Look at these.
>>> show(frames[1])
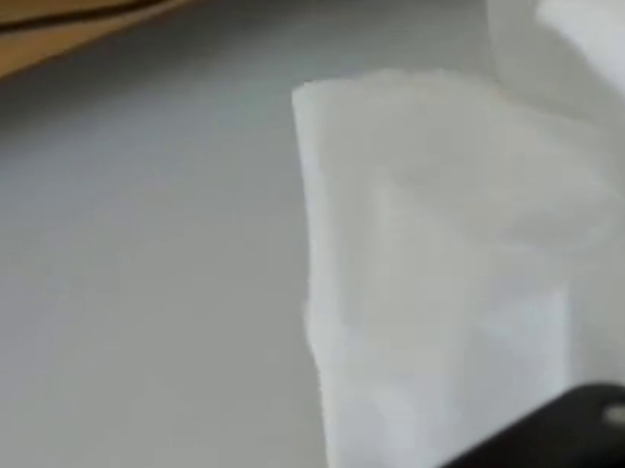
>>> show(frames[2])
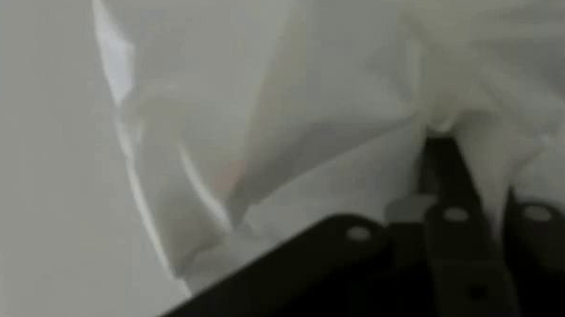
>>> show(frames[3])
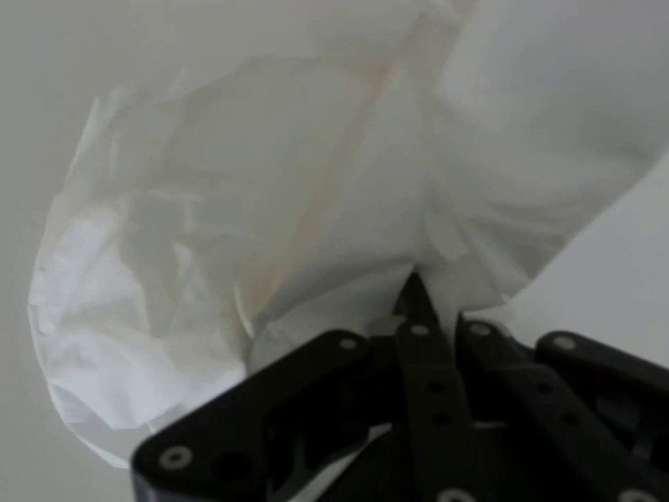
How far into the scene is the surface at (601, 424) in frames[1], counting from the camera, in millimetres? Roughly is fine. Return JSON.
{"value_mm": 114}

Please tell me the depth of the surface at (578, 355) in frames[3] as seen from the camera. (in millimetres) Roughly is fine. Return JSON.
{"value_mm": 116}

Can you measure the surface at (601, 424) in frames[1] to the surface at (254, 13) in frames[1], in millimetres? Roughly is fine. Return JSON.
{"value_mm": 383}

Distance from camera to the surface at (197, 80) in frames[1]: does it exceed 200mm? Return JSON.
{"value": true}

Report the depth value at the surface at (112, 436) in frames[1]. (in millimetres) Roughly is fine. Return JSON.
{"value_mm": 394}

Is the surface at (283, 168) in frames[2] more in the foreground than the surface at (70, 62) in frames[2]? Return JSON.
{"value": true}

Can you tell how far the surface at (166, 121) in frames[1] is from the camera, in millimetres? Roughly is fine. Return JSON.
{"value_mm": 463}

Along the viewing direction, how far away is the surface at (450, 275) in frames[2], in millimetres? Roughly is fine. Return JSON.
{"value_mm": 101}

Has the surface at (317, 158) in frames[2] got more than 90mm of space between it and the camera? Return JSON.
{"value": true}

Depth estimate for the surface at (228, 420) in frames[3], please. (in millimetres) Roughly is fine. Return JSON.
{"value_mm": 93}

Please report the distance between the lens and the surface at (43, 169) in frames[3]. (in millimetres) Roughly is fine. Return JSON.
{"value_mm": 190}

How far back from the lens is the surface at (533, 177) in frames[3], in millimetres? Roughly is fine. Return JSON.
{"value_mm": 158}

